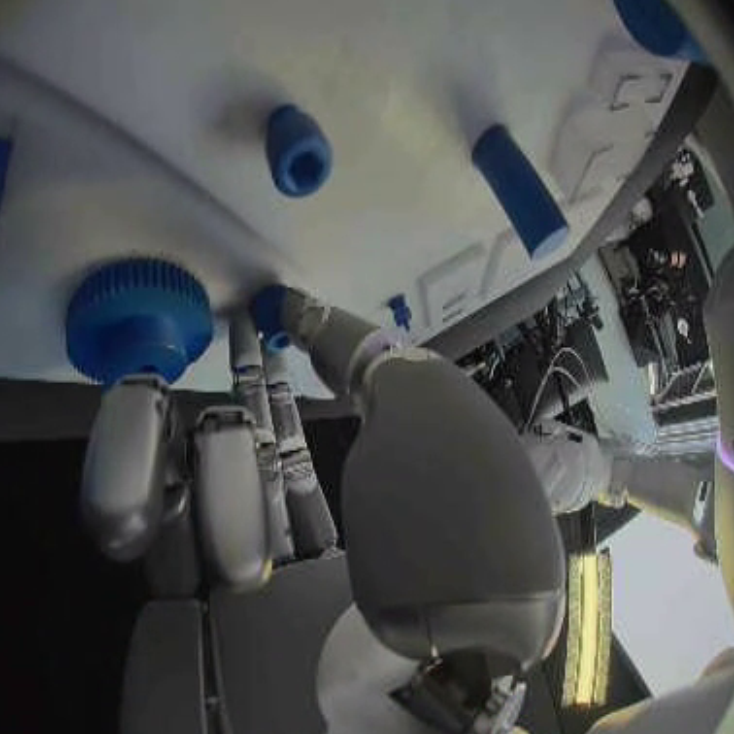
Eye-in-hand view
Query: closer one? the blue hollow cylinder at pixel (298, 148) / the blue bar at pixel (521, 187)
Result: the blue hollow cylinder
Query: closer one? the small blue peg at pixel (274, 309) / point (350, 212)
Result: point (350, 212)
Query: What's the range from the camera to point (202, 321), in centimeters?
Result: 9.2 cm
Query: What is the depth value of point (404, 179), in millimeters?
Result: 89 mm
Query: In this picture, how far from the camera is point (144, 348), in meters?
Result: 0.070 m
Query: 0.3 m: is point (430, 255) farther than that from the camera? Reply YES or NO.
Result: NO
